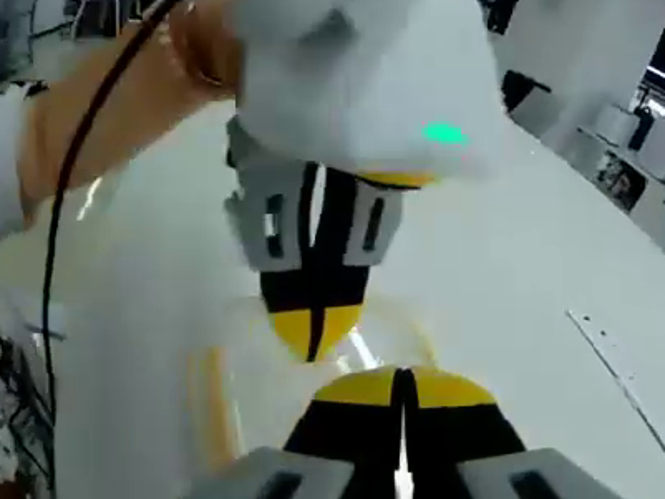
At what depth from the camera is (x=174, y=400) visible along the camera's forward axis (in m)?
0.227

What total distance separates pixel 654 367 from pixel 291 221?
1.750ft

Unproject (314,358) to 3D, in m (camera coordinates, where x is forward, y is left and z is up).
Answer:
(0.188, 0.012, -0.060)

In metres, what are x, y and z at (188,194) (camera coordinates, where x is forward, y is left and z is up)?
(0.410, 0.183, 0.063)

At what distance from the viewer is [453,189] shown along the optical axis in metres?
0.580

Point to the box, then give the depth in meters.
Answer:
(276, 400), 0.249 meters

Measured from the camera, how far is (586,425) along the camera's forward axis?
0.256 metres

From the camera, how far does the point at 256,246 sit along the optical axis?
0.474 ft

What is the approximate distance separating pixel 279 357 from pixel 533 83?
9.232 feet

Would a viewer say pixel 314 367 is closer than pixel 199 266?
Yes

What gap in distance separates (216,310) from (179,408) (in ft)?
0.323

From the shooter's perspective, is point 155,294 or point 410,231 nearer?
point 155,294

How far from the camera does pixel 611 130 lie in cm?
182.4

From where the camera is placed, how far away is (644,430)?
0.244m

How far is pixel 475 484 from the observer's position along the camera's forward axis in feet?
0.167

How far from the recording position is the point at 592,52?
1851 mm

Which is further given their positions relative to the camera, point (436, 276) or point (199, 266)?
point (436, 276)

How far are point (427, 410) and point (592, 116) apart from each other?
3303 mm
